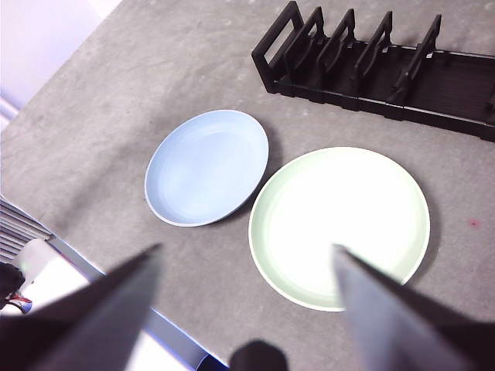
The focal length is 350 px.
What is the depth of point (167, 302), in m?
0.442
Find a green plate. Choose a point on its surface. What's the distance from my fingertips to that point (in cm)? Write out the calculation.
Where the fingertips would meet: at (253, 251), depth ~ 13.4 cm
Green plate: at (339, 224), depth ~ 41.4 cm
Forward = object depth - fingertip depth = 41.4 - 13.4 = 28.0 cm
Right of the fingertips ~ 10.2 cm
Down from the fingertips ~ 2.2 cm
Distance = sqrt(forward**2 + right**2 + down**2) = sqrt(28.0**2 + 10.2**2 + 2.2**2) = 29.9 cm
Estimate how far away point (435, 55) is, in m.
0.469
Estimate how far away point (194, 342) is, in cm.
40.8
